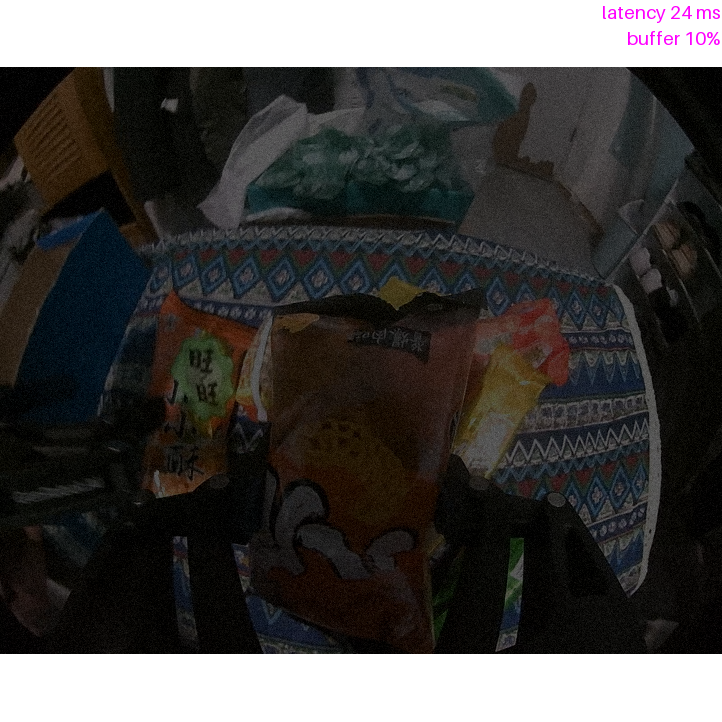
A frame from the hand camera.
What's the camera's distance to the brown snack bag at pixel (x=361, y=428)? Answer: Around 8.0 cm.
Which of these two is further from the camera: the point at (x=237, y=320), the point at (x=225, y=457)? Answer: The point at (x=237, y=320) is farther.
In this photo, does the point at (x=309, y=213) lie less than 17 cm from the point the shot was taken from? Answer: no
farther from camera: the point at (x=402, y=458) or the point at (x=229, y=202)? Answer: The point at (x=229, y=202) is deeper.
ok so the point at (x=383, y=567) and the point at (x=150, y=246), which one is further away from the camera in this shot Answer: The point at (x=150, y=246), I'd say.
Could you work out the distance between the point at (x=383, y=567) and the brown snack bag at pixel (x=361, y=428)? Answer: Looks like 4.9 cm.
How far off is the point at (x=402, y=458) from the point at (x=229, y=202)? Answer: The distance is about 43.9 cm.
